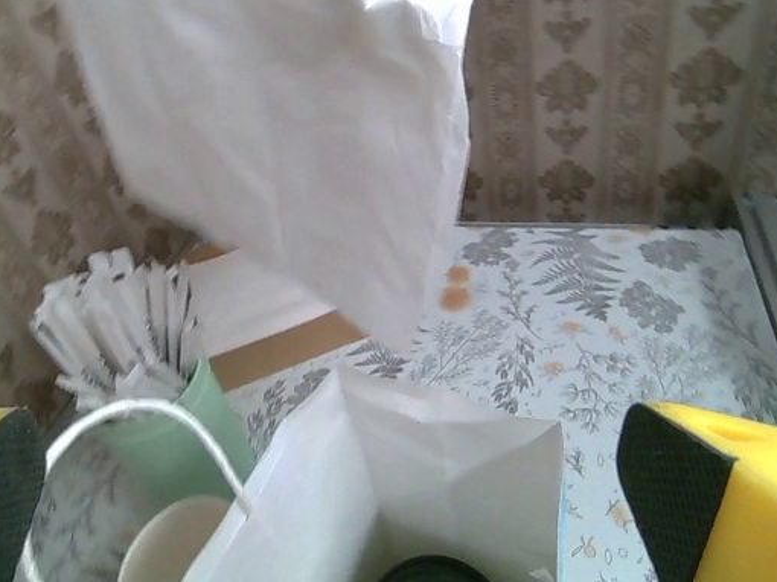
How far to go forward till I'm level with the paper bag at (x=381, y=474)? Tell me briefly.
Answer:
Something like 17.7 centimetres.
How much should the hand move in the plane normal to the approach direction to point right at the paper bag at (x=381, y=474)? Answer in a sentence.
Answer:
The gripper should go 3.5 centimetres to the right and 21.5 centimetres down.
